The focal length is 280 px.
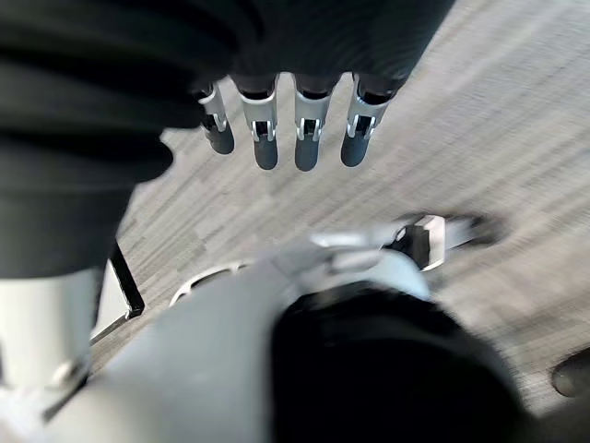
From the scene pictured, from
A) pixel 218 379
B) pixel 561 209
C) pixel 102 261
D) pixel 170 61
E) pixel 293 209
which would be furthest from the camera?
pixel 293 209

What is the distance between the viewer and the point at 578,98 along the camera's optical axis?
0.45m

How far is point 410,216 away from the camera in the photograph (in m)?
0.57

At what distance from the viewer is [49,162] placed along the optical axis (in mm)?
47

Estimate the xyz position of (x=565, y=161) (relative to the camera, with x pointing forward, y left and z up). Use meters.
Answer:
(0.460, -0.466, 0.118)

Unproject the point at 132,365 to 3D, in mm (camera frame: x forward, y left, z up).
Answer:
(105, 59, -51)

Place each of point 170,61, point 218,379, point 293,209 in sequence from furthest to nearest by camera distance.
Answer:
point 293,209, point 218,379, point 170,61

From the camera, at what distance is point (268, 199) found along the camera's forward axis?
71.9cm

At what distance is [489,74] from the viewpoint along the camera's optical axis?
517 millimetres

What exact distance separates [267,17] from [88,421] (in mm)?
124

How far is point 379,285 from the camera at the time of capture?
0.16 metres

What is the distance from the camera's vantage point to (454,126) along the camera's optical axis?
0.54m

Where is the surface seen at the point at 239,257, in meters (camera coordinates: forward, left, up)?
(0.760, 0.133, -0.067)

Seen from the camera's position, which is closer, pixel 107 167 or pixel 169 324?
pixel 107 167

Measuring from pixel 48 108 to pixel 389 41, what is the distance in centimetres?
6.9

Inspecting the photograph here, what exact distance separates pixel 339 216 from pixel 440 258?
22.1 cm

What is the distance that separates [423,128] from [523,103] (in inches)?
6.43

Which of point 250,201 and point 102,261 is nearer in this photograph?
point 102,261

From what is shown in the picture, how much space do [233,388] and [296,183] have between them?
60.7 centimetres

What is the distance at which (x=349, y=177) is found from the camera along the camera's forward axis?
2.062 ft

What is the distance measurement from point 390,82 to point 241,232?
682 mm

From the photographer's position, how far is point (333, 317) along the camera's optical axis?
150 mm

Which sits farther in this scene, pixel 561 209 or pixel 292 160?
pixel 292 160
